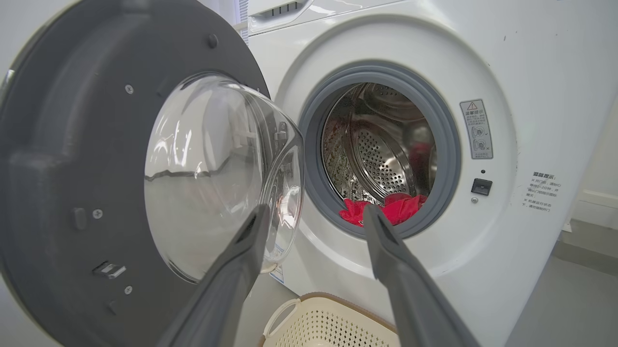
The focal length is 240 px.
- the white washing machine at column 507, row 73 or point column 341, row 320 farther away: Point column 341, row 320
- front-most of the cream basket at column 333, row 326, point column 387, row 267: Point column 387, row 267
- depth at point column 372, row 68: 38.3cm
- point column 66, row 240 camera depth: 15.7cm
- point column 405, row 53 observed depth: 34.7cm
- point column 40, row 128 depth: 15.1cm
